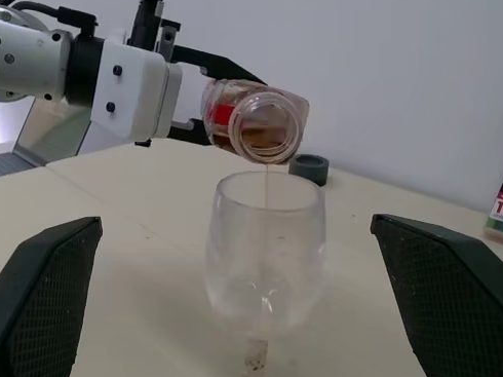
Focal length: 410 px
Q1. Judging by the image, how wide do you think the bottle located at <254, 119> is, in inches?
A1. 1.6 in or so.

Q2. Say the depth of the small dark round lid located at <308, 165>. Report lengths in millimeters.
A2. Looks like 632 mm.

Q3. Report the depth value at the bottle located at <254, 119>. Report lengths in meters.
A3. Around 0.222 m.

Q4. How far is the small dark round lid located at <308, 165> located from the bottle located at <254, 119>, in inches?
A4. About 17.1 in, straight-line.

